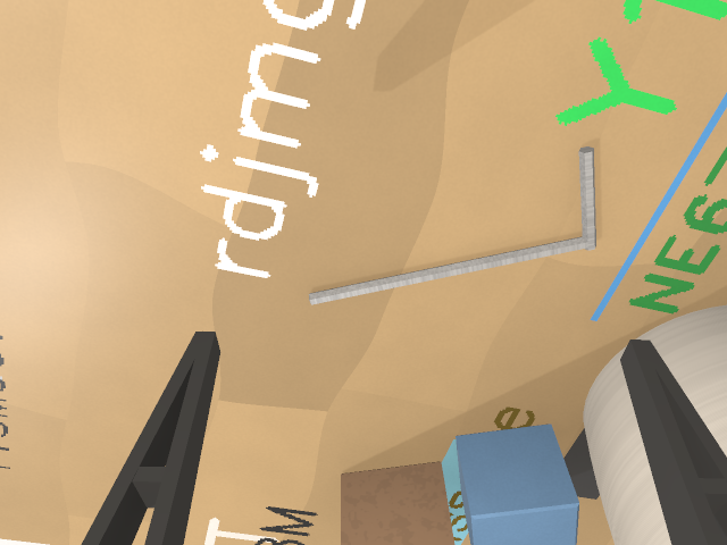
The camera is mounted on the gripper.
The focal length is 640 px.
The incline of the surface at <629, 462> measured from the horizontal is 86°.
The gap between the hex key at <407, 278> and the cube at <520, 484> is 6.4cm.
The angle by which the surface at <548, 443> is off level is 90°.
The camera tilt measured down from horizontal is 55°.
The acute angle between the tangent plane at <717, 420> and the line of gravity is 4°.
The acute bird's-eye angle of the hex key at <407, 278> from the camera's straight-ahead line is 80°.
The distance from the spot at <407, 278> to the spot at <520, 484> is 7.3cm.
